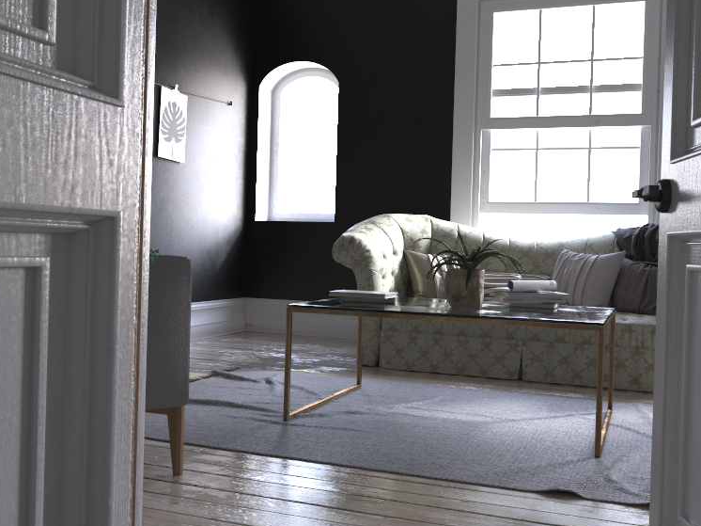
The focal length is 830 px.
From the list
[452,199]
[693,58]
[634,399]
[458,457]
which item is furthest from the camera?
[452,199]

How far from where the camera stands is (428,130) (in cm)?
751

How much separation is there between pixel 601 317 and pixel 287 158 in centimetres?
504

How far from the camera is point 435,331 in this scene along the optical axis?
19.1 ft

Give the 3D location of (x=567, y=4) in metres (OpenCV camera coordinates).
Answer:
(1.80, -2.15, 7.00)

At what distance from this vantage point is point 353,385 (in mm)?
4959

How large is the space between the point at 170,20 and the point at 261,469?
4.65m

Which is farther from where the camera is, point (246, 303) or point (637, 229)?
point (246, 303)

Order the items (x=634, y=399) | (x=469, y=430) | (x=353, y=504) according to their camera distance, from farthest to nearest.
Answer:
(x=634, y=399) > (x=469, y=430) > (x=353, y=504)

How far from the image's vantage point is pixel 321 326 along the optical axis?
784cm

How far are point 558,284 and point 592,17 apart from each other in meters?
2.36

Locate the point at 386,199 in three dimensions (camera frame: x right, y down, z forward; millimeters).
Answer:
(330, -577, 7651)

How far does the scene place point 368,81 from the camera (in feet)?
25.3

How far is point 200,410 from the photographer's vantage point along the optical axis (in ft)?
13.7

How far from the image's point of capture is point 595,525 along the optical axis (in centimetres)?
266

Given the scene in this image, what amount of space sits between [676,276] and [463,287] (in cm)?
214

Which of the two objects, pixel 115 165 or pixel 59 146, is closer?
pixel 59 146

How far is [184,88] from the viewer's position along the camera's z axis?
696cm

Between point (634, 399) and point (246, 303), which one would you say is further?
point (246, 303)

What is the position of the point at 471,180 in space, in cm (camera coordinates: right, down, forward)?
(104, -72, 725)

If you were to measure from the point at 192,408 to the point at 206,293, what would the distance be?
3296 millimetres

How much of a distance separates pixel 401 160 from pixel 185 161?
196cm

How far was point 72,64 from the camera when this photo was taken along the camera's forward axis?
118 centimetres
